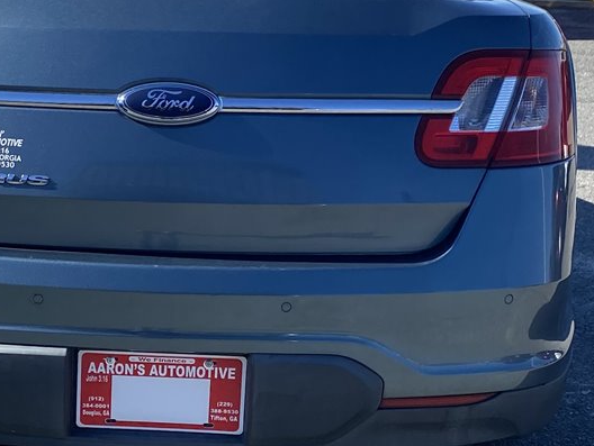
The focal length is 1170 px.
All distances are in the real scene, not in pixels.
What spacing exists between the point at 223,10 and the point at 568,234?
0.92 metres

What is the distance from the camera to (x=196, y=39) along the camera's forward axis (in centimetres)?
236

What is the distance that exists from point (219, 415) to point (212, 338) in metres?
0.18

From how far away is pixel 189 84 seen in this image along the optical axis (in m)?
2.34

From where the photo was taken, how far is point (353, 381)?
8.04 ft

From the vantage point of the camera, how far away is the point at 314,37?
7.91 ft

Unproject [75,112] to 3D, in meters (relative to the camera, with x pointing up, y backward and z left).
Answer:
(0.22, -2.33, 0.45)

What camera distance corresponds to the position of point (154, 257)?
94.2 inches

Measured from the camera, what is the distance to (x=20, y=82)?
91.6 inches

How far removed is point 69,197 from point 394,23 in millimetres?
768

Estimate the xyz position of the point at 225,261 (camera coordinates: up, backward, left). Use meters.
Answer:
(-0.08, -2.40, 0.15)

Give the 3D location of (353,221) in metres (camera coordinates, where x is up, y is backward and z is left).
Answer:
(0.00, -2.42, -0.12)

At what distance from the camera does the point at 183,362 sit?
2423 mm

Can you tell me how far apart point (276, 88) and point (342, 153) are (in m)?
0.19

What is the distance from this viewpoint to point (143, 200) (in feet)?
7.71

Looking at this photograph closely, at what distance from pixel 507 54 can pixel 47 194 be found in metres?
1.01

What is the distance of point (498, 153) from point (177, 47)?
716mm

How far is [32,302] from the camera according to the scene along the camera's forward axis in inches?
92.8
